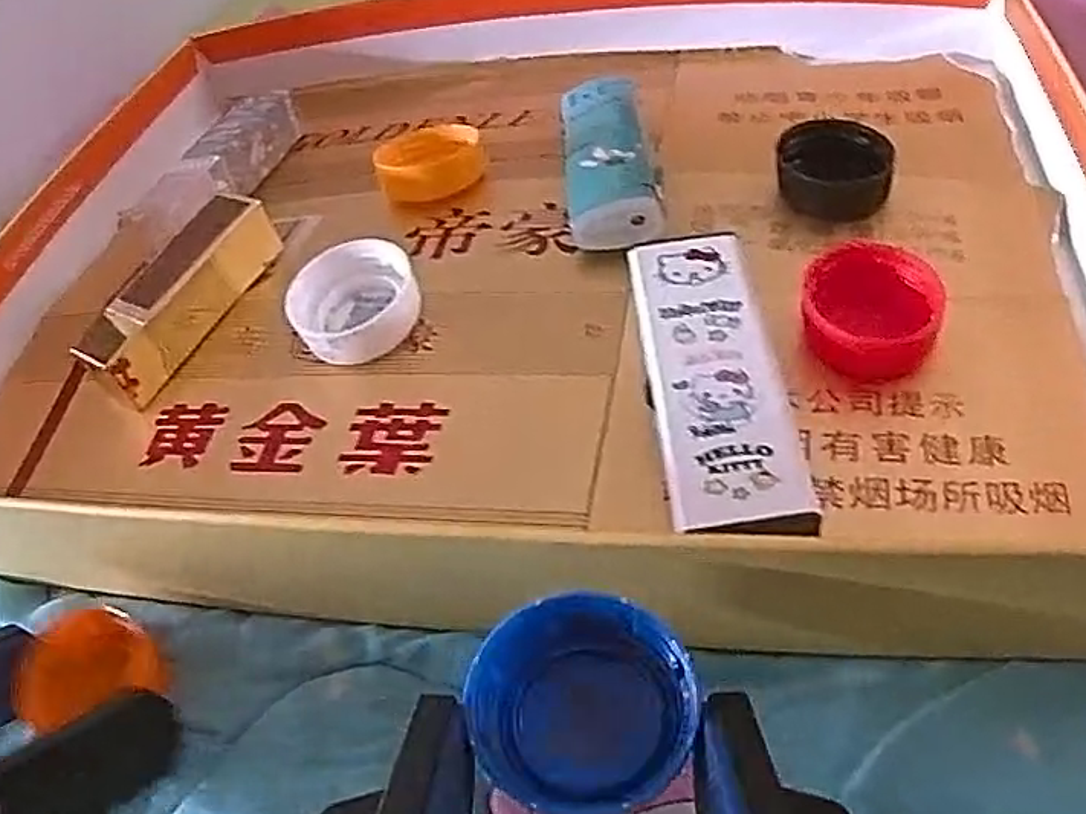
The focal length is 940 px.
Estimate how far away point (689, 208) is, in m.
0.228
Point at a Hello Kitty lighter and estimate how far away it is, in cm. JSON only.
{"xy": [729, 436], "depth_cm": 16.7}
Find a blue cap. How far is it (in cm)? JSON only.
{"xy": [576, 697], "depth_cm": 12.6}
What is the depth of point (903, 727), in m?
0.138
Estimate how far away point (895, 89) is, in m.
0.261
